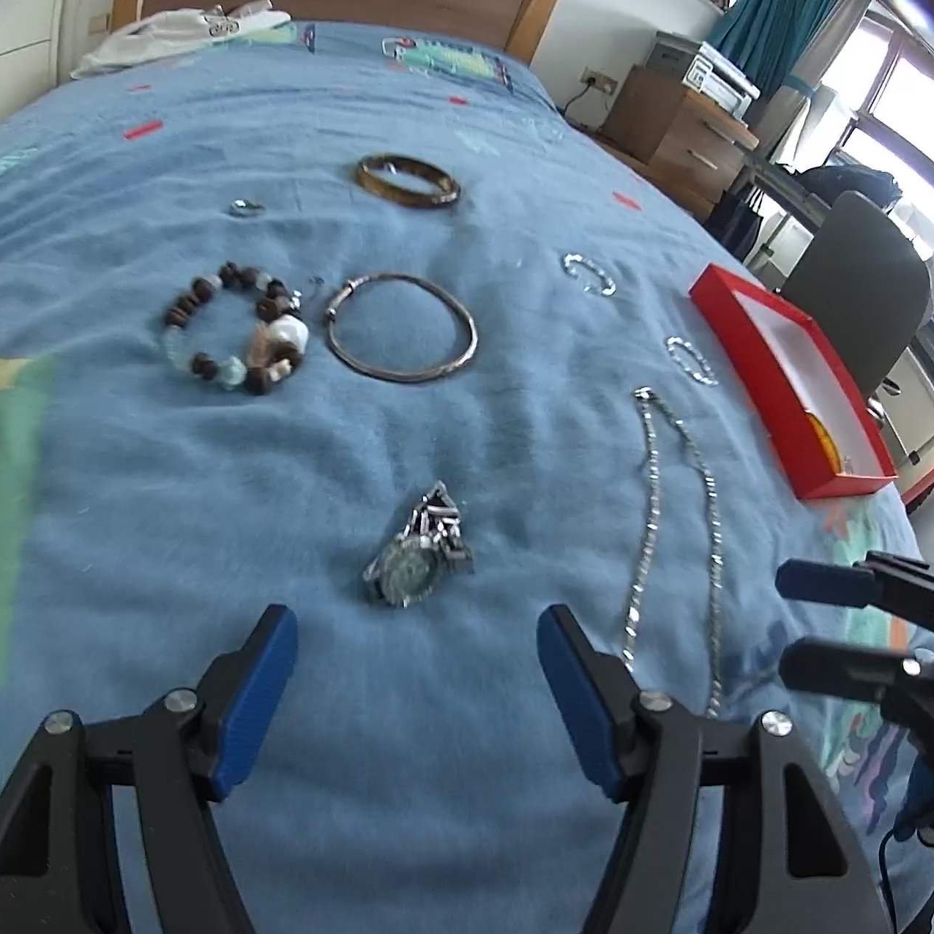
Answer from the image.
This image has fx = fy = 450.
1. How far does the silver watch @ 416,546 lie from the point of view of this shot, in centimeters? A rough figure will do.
14cm
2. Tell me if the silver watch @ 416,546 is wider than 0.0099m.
Yes
